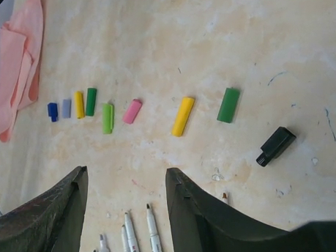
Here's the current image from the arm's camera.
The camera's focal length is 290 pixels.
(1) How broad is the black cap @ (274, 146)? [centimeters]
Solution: About 1.4 centimeters.
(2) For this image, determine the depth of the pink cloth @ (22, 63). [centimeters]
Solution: About 63.0 centimeters.
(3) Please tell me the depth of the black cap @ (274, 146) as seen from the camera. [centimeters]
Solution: About 22.0 centimeters.
